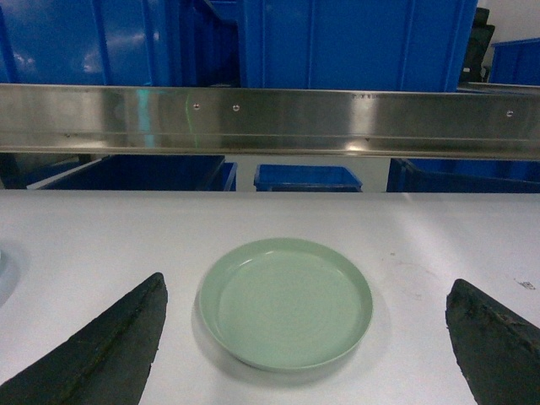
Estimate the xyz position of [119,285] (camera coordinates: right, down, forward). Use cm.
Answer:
(-18.4, 9.0, 39.4)

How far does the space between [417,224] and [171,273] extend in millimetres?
370

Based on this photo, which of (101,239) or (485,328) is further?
(101,239)

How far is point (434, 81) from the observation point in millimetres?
488

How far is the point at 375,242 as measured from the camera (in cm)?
48.0

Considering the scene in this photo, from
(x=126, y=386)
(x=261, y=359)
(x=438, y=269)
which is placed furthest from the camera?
(x=438, y=269)

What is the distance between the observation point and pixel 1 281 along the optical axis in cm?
39.3

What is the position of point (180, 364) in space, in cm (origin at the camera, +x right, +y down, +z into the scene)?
(-8.8, 14.4, 30.9)

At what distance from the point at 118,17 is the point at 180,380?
456 mm

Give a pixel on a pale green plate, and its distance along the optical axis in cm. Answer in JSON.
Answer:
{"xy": [288, 299], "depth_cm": 37.7}

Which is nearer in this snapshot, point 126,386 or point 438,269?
point 126,386

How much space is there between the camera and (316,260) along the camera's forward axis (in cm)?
43.1

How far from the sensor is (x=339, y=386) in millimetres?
294

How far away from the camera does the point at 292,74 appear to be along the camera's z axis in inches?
19.04

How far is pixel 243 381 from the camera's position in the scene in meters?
0.30

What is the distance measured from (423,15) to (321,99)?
173mm

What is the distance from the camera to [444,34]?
0.46 metres

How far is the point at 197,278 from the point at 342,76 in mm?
345
